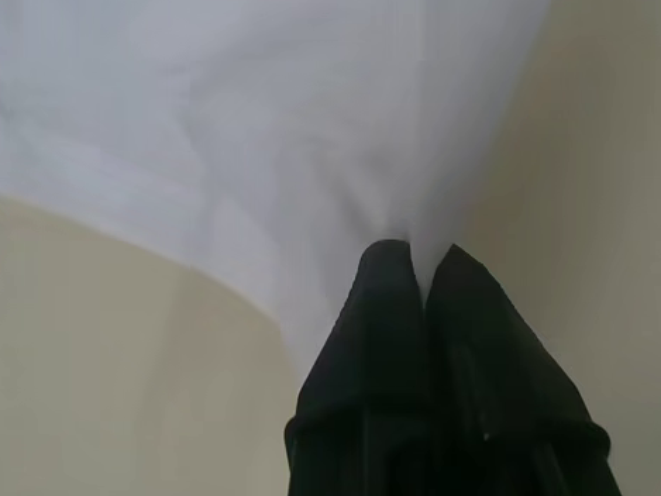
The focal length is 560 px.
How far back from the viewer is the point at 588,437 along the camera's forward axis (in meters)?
0.061

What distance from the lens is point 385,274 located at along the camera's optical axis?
2.97 inches

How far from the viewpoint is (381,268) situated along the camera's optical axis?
0.076 metres

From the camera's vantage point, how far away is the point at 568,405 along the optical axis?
62 millimetres

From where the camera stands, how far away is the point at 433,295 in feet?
0.242

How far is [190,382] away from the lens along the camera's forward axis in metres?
0.168

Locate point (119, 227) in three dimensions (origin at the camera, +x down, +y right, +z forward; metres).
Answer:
(-0.007, -0.065, 0.176)

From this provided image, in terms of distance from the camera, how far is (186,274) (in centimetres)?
16.5

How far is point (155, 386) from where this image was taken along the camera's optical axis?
0.572 ft

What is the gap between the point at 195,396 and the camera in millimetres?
168
